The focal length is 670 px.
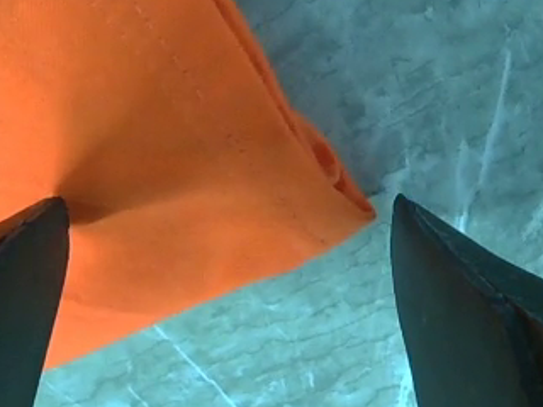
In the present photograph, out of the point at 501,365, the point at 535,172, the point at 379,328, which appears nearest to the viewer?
the point at 501,365

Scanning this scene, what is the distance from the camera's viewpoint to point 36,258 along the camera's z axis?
0.128 meters

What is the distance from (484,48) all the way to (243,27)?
0.156 ft

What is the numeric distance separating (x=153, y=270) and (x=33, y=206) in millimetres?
36

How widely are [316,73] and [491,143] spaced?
1.61 inches

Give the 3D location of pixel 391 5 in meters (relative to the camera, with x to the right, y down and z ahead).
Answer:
(0.023, -0.038, 0.125)

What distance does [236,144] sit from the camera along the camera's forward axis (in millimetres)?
140

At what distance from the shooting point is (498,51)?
130 millimetres

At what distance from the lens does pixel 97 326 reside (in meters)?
0.174

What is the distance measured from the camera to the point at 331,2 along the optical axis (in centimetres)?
12.4

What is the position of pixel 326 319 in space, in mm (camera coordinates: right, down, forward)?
(14, 30, 177)

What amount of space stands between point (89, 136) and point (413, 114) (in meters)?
0.068

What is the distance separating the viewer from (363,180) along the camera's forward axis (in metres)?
0.150

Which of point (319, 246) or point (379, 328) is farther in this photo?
point (379, 328)

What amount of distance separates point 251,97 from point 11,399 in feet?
0.232

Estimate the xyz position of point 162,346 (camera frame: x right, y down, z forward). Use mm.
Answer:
(-30, 39, 186)

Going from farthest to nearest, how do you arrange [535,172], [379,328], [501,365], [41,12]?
1. [379,328]
2. [535,172]
3. [41,12]
4. [501,365]

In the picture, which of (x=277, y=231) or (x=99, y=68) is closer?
(x=99, y=68)

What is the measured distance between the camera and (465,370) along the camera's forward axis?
10.0 centimetres

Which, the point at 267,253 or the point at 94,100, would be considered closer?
the point at 94,100

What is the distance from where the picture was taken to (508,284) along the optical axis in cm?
9.7

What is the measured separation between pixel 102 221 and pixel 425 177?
0.074 meters

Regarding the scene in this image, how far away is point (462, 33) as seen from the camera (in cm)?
12.8
